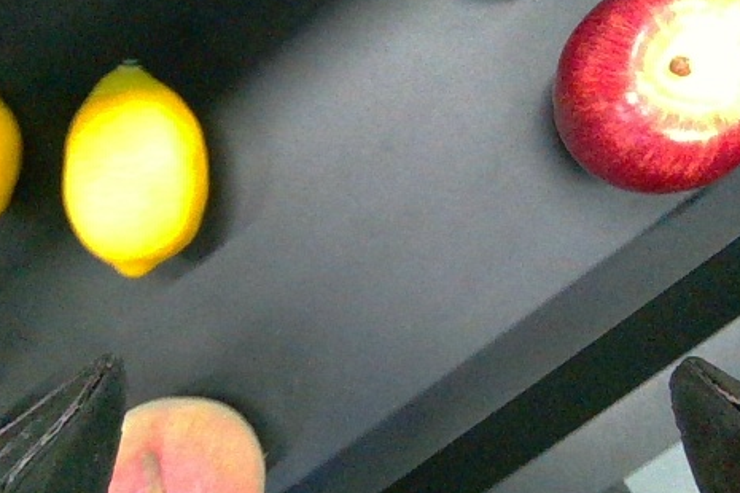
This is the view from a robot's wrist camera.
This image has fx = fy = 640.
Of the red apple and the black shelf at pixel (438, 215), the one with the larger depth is the black shelf.
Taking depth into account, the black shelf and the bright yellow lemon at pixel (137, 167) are 142 mm apart.
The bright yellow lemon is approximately 74 mm in width.
